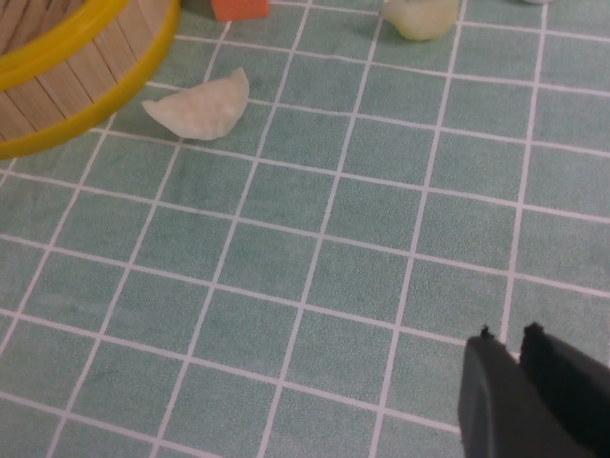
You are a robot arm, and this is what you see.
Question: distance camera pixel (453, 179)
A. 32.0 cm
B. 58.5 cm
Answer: A

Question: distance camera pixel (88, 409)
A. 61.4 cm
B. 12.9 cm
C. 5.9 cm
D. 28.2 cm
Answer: D

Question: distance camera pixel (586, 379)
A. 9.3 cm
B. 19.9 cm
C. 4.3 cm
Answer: A

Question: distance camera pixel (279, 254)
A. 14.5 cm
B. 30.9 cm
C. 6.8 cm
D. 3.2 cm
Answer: B

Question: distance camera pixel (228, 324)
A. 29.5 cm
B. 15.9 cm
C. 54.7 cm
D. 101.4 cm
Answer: A

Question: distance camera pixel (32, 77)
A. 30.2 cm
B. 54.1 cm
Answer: A

